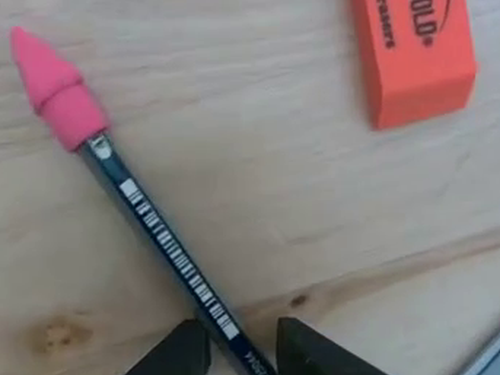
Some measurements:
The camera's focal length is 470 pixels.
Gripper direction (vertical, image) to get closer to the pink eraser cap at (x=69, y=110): up.
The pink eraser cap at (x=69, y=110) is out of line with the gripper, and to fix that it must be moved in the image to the right.
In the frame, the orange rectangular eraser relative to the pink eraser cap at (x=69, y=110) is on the right.
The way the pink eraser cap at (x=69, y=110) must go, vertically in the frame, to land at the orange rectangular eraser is up.
